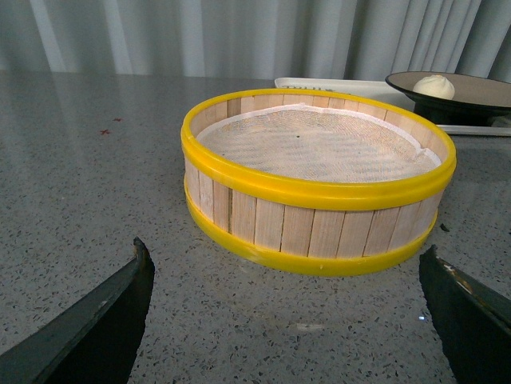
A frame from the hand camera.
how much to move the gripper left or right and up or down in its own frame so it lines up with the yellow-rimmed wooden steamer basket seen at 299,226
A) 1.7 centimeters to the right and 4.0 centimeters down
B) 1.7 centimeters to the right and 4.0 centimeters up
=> A
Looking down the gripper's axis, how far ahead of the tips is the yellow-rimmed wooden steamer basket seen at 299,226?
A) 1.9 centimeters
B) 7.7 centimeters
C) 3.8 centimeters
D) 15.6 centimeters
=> B
